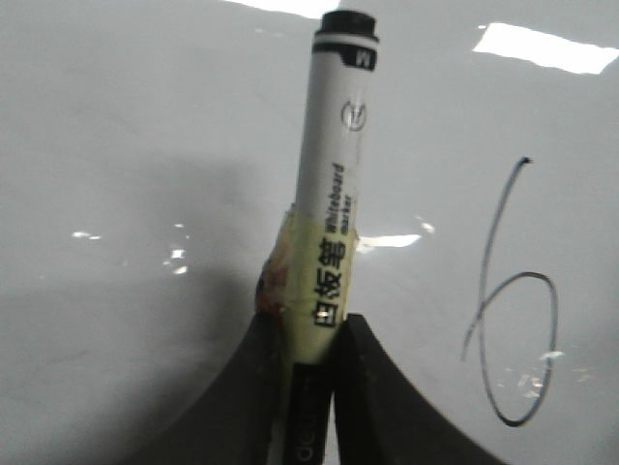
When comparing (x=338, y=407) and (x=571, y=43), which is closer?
(x=338, y=407)

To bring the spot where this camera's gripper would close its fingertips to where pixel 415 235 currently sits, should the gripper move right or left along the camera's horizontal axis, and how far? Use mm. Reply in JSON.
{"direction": "right", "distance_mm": 44}

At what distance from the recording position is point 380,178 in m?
0.187

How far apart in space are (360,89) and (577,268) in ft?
0.684

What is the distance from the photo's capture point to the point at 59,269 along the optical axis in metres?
0.135

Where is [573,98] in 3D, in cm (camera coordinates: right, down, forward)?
(13.2, -5.8, 24.2)

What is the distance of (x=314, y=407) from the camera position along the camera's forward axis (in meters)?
0.101

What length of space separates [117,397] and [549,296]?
0.657 feet

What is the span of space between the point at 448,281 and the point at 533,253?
2.19 inches

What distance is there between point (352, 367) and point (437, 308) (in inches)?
4.85

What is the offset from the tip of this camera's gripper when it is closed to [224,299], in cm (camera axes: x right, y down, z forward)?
(-2.8, -0.4, 4.1)

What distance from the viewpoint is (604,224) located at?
0.257m

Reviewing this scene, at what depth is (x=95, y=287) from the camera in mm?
140

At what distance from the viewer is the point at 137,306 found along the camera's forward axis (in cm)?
14.5

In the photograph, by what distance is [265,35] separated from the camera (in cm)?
16.3

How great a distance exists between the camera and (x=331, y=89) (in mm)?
92

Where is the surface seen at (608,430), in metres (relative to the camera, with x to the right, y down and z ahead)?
(0.165, 0.120, 0.265)

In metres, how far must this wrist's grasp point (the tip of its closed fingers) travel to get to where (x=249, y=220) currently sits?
0.058

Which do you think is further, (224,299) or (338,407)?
(224,299)

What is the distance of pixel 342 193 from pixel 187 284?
0.077 metres

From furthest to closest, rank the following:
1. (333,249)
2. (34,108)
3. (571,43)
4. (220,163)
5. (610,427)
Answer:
(610,427) → (571,43) → (220,163) → (34,108) → (333,249)

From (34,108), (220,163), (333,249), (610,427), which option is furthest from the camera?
(610,427)

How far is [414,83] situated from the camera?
0.194 m

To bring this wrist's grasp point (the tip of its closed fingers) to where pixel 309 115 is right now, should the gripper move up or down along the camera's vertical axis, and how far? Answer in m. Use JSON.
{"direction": "up", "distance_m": 0.053}

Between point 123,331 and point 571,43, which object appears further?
point 571,43

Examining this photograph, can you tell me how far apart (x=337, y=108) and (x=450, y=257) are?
132 millimetres

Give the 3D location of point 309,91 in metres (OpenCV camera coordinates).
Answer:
(0.000, -0.025, 0.096)
